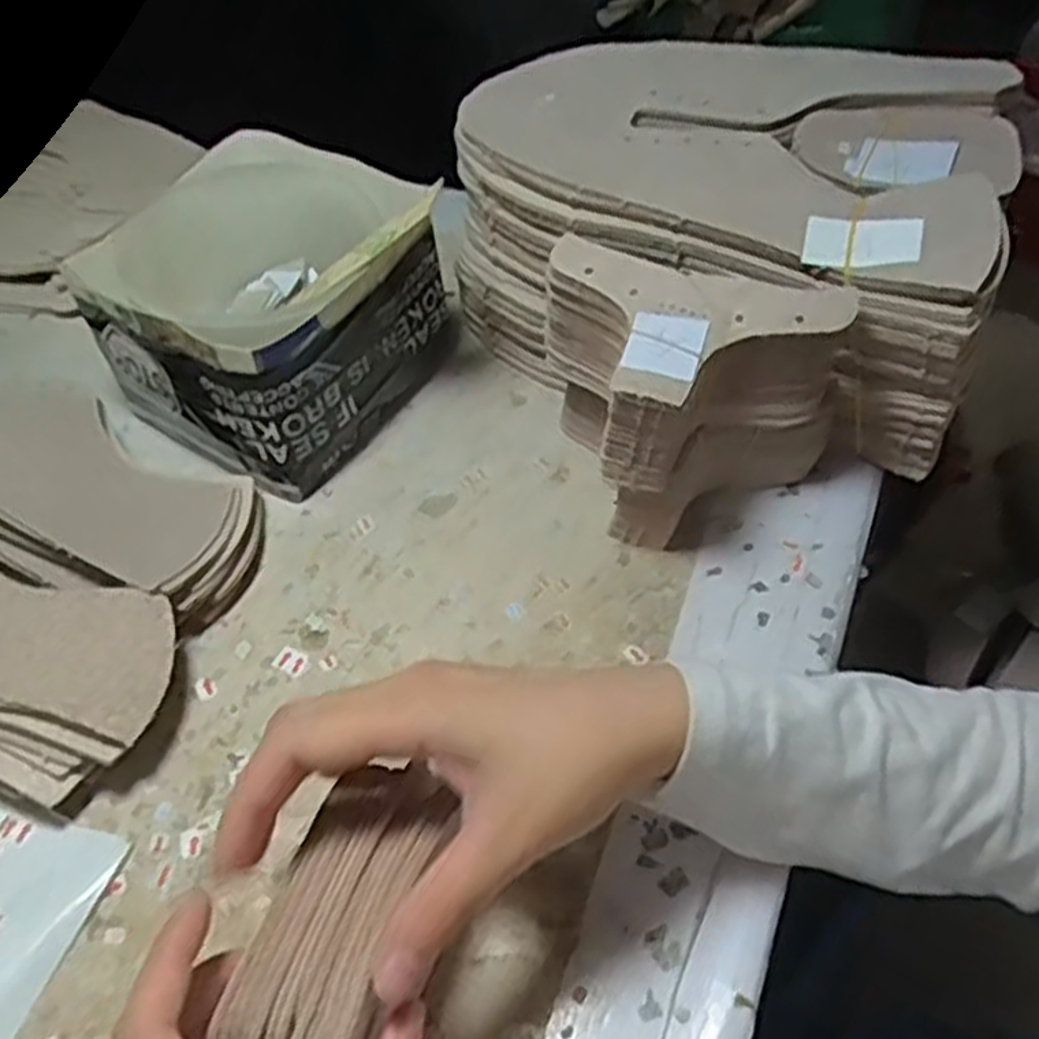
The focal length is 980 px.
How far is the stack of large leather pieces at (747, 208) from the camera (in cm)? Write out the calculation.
Edge pixels: (457, 262), (1006, 262)
True size ≈ 27.4 cm
Size in pixels = 1006 − 457 = 549 px
Distance from the camera = focal length × true size ÷ size in pixels = 980 × 27.4 ÷ 549 = 48.9 cm
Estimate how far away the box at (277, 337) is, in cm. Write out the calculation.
Edge pixels: (139, 415), (440, 182)
True size ≈ 19.1 cm
Size in pixels = √((440 − 139)² + (415 − 182)²) = 381 px
Distance from the camera = focal length × true size ÷ size in pixels = 980 × 19.1 ÷ 381 = 49.1 cm
